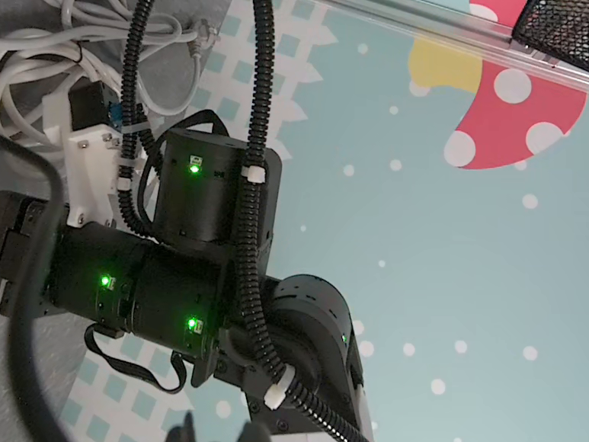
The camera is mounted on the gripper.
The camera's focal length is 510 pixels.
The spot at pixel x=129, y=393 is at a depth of 73.5 centimetres.
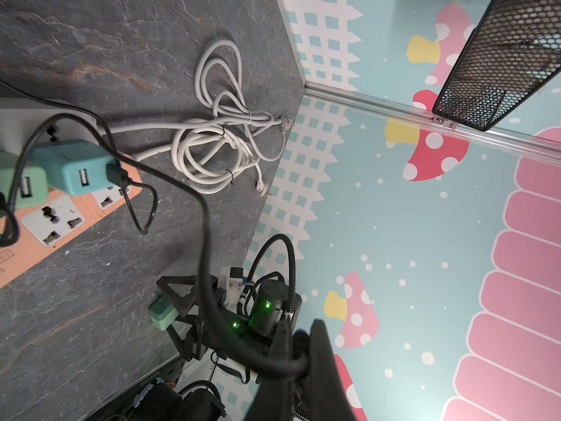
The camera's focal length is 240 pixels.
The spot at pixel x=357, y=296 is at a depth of 66.0 centimetres.
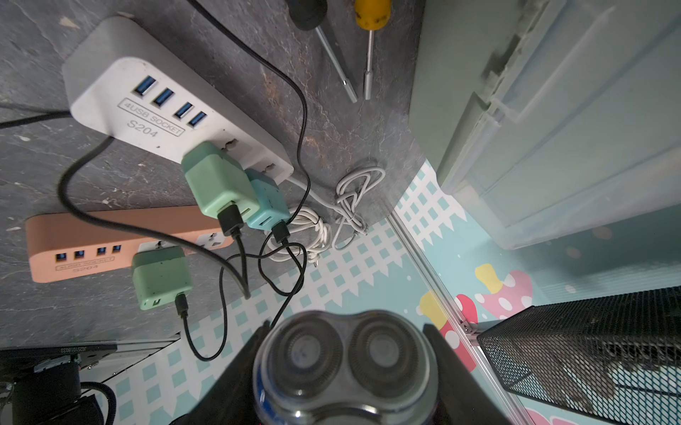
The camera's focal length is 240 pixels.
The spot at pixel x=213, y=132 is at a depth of 16.5 centimetres.
